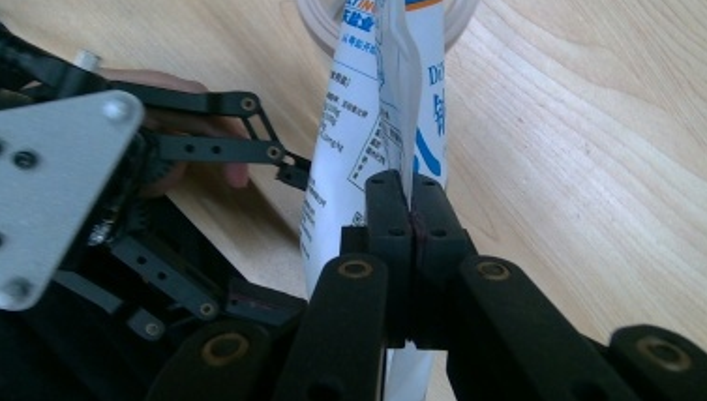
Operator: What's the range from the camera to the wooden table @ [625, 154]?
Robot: 10 in
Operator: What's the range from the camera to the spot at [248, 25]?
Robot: 10 in
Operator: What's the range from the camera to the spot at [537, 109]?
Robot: 10 in
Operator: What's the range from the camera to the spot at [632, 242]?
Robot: 10 in
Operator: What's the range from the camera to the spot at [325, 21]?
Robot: 6 in
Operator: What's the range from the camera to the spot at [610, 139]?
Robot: 10 in
